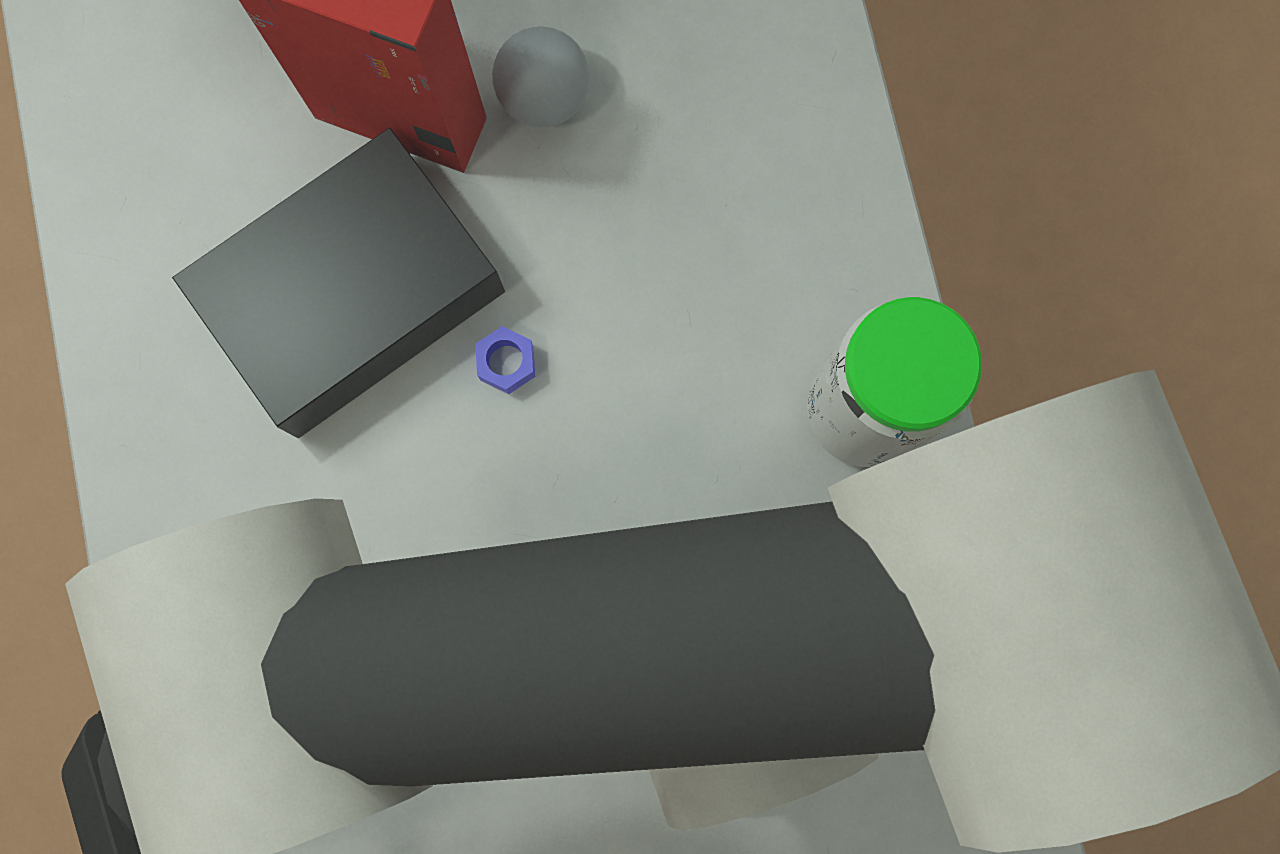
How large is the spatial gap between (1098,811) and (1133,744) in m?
0.020

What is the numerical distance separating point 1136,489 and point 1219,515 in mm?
1304

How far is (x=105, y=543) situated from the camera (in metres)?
0.749

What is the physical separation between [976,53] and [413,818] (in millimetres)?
1236

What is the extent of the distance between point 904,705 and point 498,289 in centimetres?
45.0

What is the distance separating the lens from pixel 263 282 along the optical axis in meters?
0.723

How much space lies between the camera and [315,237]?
28.63 inches

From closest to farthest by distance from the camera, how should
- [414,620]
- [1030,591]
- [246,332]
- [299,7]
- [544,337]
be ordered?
[1030,591] → [414,620] → [299,7] → [246,332] → [544,337]

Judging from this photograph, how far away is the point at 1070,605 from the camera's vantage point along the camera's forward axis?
13.16 inches

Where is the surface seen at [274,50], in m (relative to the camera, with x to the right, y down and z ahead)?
(-0.193, -0.199, 0.690)

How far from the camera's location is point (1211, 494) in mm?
1527

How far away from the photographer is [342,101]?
73.2 centimetres

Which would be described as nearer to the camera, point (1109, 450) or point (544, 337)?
point (1109, 450)

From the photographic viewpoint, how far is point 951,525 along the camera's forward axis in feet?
1.136

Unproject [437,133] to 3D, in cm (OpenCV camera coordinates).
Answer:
(-11.2, -16.3, 72.4)

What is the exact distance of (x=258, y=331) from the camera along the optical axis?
71.9 cm

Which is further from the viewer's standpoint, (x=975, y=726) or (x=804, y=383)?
(x=804, y=383)
